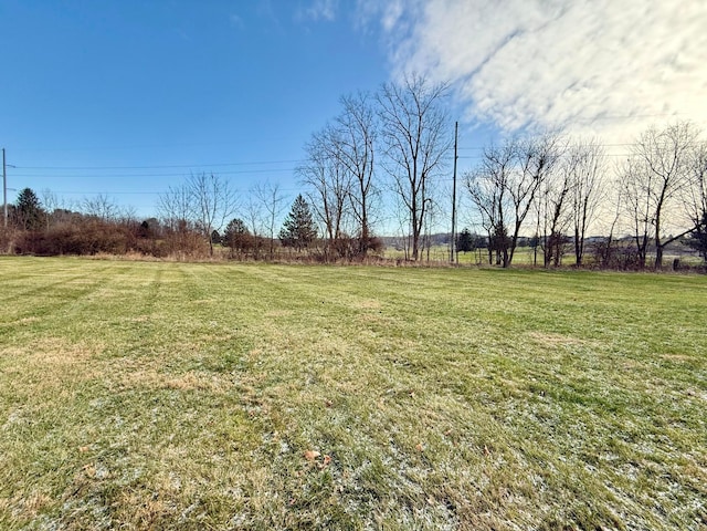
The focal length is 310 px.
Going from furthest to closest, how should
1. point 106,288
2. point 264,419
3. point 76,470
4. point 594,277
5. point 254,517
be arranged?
1. point 594,277
2. point 106,288
3. point 264,419
4. point 76,470
5. point 254,517

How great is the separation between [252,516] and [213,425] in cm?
86

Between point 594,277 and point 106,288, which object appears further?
point 594,277

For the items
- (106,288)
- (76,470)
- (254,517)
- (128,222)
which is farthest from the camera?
(128,222)

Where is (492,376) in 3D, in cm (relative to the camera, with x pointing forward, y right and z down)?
(294, 130, 104)

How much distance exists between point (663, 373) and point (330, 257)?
19.2 metres

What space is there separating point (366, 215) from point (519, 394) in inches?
809

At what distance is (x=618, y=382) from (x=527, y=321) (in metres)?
2.37

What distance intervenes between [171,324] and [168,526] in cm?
381

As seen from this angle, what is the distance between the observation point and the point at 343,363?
10.7 feet

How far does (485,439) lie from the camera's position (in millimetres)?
1982

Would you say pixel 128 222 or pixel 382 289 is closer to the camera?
pixel 382 289

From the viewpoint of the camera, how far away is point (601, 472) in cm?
167

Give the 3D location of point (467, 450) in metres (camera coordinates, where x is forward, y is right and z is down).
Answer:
(1.88, 0.69, 1.11)

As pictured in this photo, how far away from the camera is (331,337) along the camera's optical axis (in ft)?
13.6

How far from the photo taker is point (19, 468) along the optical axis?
1654 millimetres

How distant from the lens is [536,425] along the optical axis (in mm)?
2143

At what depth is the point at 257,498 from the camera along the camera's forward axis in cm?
150

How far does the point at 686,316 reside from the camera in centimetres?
561

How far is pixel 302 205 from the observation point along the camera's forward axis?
119 ft

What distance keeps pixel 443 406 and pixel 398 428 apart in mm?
487

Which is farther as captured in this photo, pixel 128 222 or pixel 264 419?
pixel 128 222

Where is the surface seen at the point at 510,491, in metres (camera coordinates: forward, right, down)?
(1.56, 0.78, 1.13)
